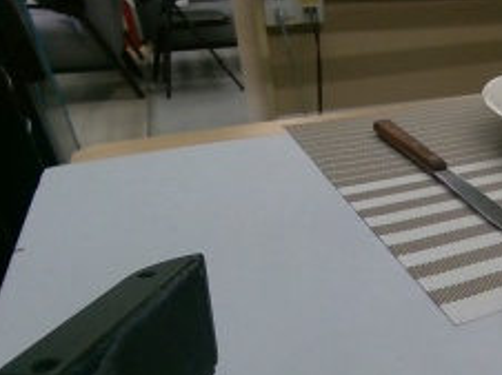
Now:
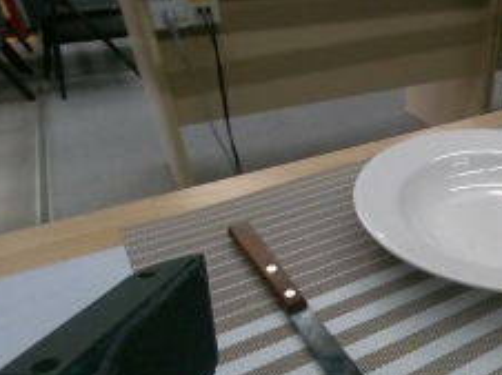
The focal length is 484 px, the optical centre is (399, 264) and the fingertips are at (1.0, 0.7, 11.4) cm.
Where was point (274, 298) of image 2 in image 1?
[417, 165]
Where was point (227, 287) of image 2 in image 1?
[376, 158]
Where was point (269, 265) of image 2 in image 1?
[413, 143]
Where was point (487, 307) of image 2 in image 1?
out of view
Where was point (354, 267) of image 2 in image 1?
[482, 153]
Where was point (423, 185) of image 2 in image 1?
out of view
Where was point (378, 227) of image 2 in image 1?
out of view
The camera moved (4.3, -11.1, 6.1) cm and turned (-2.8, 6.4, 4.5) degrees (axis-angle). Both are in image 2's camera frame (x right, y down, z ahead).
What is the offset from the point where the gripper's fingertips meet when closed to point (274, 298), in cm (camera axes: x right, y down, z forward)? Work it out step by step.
Same point in image 1: (417, 165)
Lens distortion: small
Corrected for the turn = (417, 165) rotated by (2.8, -6.4, -4.5) degrees = (354, 141)
Parallax in y = 141 - 298 = -157 px
Pixels from centre = 141 - 264 = -123 px
Depth = (focal length * move down - pixels from centre * move ahead) / parallax = (484 * (-11.1) - (-123) * 6.1) / (-157) = (-5372.4 - (-750.3)) / (-157) = -4622.1 / (-157) = 29.4 cm
Right of the camera = (x - centre x) * depth / focal length = (274 - 399) * 29.4 / 484 = -7.6 cm
Down from the camera = (y - centre y) * depth / focal length = (298 - 264) * 29.4 / 484 = 2.1 cm
From the fingertips = (right, down, depth) - fingertips = (-7.6, 2.1, 29.4) - (1.0, 0.7, 11.4) = (-8.6, 1.4, 18.0) cm
Between the fingers? no
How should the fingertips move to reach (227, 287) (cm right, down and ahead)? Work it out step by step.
Same point in image 1: (376, 158)
Lens distortion: small
Corrected for the turn = (376, 158) rotated by (2.8, -6.4, -4.5) degrees = (311, 136)
Parallax in y = 136 - 287 = -151 px
Pixels from centre = 136 - 264 = -128 px
Depth = (focal length * move down - pixels from centre * move ahead) / parallax = (484 * (-11.1) - (-128) * 6.1) / (-151) = (-5372.4 - (-780.8)) / (-151) = -4591.6 / (-151) = 30.4 cm
Right of the camera = (x - centre x) * depth / focal length = (227 - 399) * 30.4 / 484 = -10.8 cm
Down from the camera = (y - centre y) * depth / focal length = (287 - 264) * 30.4 / 484 = 1.4 cm
From the fingertips = (right, down, depth) - fingertips = (-10.8, 1.4, 30.4) - (1.0, 0.7, 11.4) = (-11.8, 0.7, 19.0) cm
Between the fingers? no
